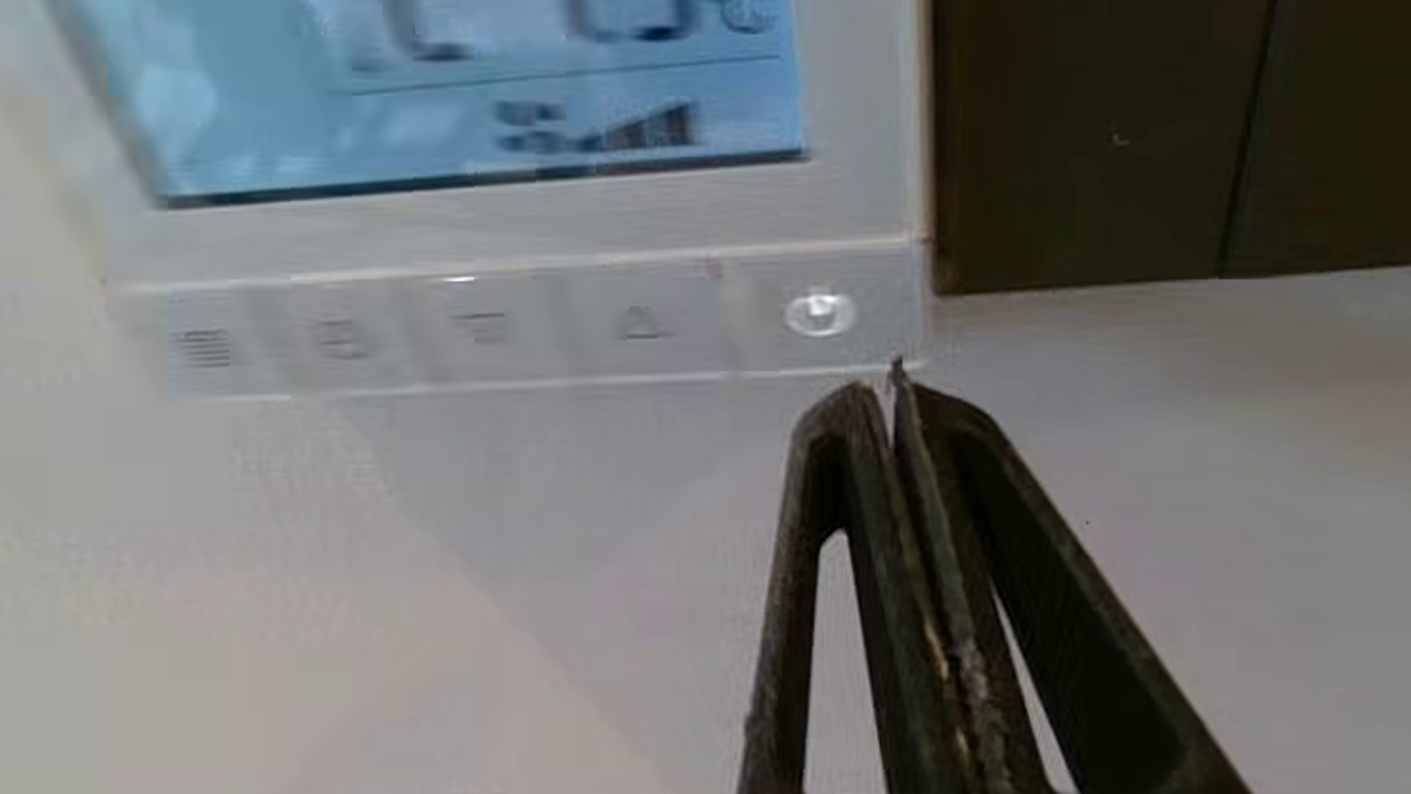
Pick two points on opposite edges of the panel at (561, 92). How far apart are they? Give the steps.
Real size ~ 8.1 cm
Edges: (10, 92), (918, 92)
Size in pixels = 918 - 10 = 908 px
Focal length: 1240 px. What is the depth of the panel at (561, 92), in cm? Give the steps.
Distance from the camera = focal length * real size / size in pixels = 1240 * 8.1 / 908 = 11.1 cm
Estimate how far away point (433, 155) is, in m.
0.113
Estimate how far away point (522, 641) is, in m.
0.187
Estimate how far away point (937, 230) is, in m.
0.120
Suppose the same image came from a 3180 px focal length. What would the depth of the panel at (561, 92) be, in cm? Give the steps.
Distance from the camera = focal length * real size / size in pixels = 3180 * 8.1 / 908 = 28.4 cm
